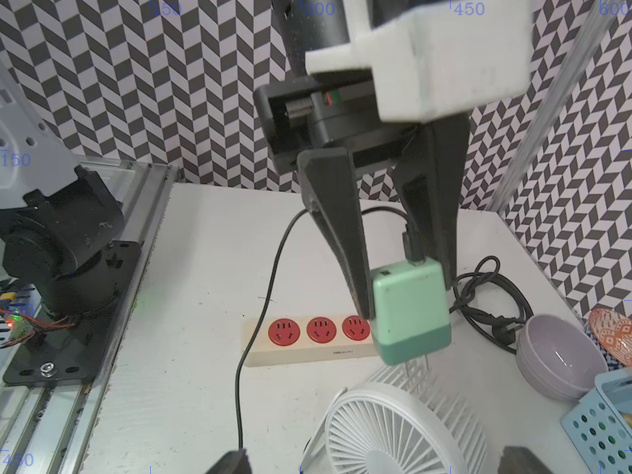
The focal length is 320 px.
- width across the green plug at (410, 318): 3.8 centimeters
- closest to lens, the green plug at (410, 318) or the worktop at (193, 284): the green plug
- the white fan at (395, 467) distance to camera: 24.1 centimeters
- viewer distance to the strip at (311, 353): 38.8 centimeters
